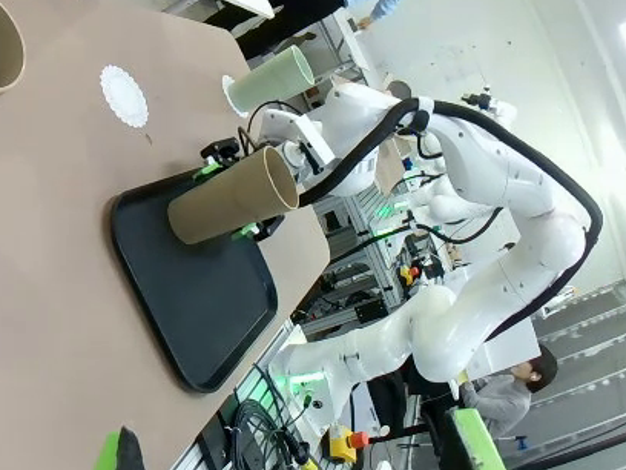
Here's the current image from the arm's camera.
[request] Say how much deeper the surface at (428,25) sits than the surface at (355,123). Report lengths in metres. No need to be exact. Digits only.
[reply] 3.8
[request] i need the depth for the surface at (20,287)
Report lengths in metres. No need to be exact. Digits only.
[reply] 0.4
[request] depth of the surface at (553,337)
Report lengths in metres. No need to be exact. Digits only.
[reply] 5.0
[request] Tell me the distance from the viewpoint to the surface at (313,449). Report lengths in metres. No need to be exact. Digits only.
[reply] 1.1
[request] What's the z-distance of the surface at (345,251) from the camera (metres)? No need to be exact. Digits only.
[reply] 2.7
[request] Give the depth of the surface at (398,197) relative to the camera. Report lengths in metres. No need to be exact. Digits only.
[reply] 2.8
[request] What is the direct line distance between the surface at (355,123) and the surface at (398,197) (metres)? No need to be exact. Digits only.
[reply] 2.1
